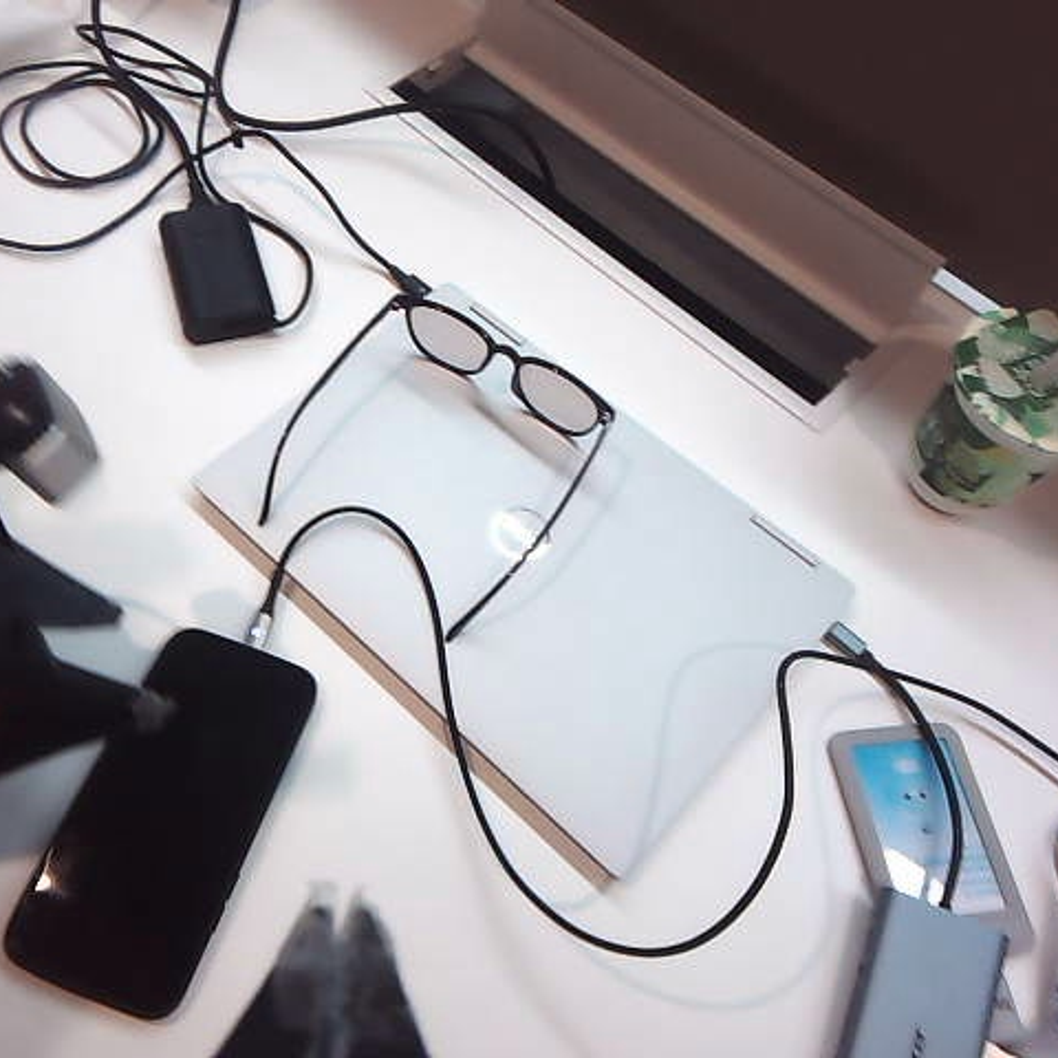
Depth of the phone seen at column 117, row 913 from the viewer? Tell me briefly. Answer: Maybe 43.0 cm.
For a two-finger grasp, how wide is the phone seen at column 117, row 913? Tell me briefly. Answer: Somewhere near 8.0 cm.
